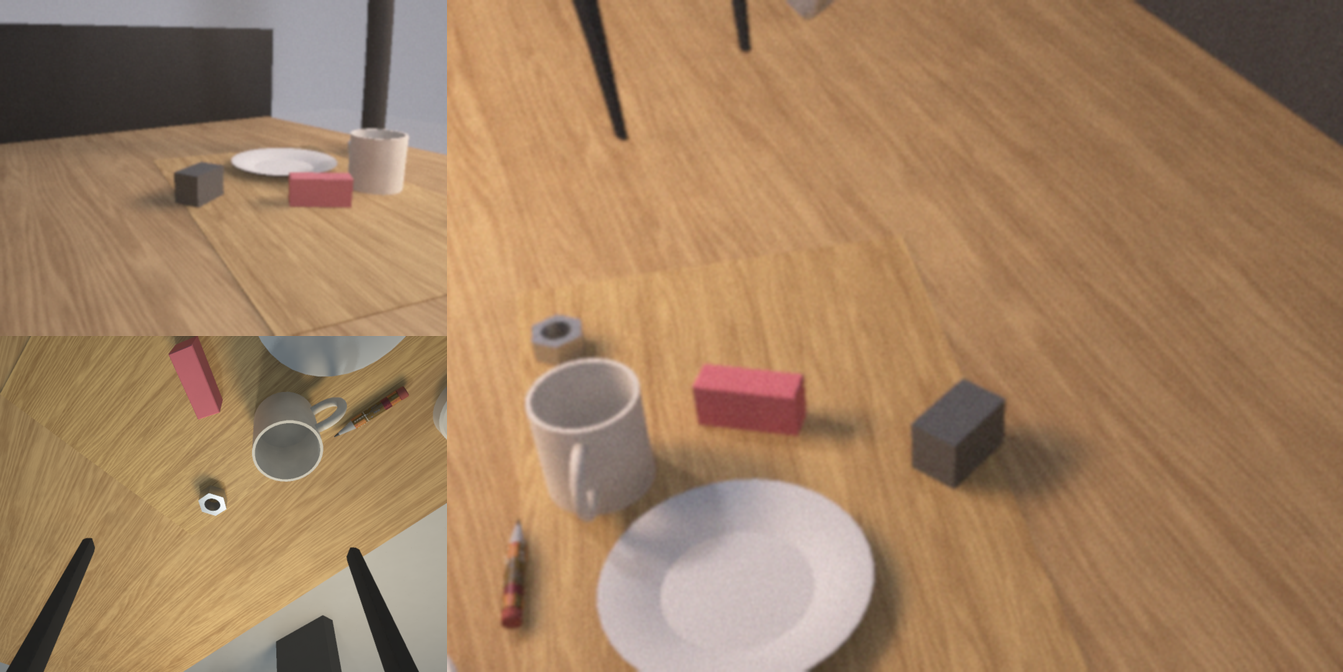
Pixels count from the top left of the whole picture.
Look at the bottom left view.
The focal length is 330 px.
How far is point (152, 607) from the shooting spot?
0.731m

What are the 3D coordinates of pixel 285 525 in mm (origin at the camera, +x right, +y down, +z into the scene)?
(102, 35, 540)

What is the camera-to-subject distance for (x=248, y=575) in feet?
2.066

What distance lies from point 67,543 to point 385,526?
559 millimetres

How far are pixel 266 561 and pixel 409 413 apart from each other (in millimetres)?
328

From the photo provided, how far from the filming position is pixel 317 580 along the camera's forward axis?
2.036 feet

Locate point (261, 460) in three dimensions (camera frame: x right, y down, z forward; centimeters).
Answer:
(4.6, -5.3, 39.6)

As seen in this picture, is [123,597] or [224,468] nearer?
[224,468]

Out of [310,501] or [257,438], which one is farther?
[310,501]

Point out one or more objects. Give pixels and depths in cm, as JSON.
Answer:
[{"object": "mug", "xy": [290, 440], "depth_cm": 43.6}, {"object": "block", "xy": [196, 377], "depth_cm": 36.0}, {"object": "nut", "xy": [210, 505], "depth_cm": 51.4}, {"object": "marker", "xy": [375, 410], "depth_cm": 39.1}]

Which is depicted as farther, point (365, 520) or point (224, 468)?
point (365, 520)

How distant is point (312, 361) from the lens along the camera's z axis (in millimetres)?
363

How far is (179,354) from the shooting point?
0.346 metres

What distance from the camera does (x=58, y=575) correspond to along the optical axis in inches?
27.03

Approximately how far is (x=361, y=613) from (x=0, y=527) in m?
1.794

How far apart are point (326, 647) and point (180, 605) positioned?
1.316 metres

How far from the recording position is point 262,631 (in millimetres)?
2056

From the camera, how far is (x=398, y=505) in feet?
1.618
